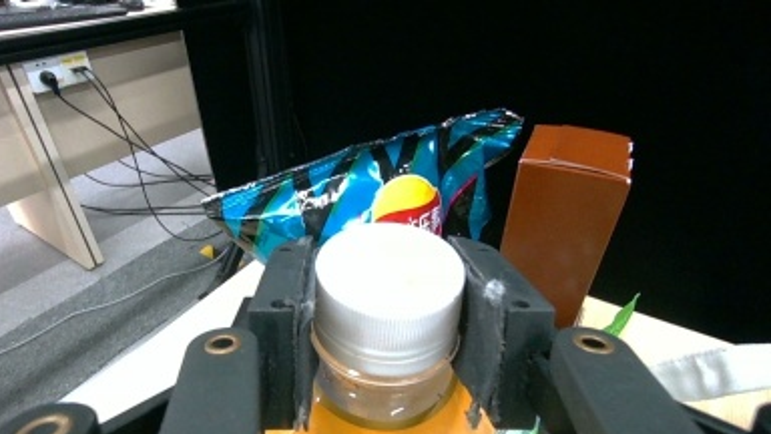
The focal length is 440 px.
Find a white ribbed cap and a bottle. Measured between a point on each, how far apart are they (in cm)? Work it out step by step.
White ribbed cap: pixel (390, 276), depth ≈ 7.1 cm
Bottle: pixel (388, 432), depth ≈ 7.6 cm
Gap in the image plane ≈ 2.8 cm
Depth gap = 7.6 - 7.1 = 0.5 cm
Straight-line distance = √(gap in the image plane² + depth gap²) = √(2.8² + 0.5²) = 2.8 cm
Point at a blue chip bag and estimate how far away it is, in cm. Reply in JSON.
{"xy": [408, 177], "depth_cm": 22.0}
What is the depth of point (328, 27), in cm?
110.2
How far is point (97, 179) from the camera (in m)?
1.967
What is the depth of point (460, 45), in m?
0.949
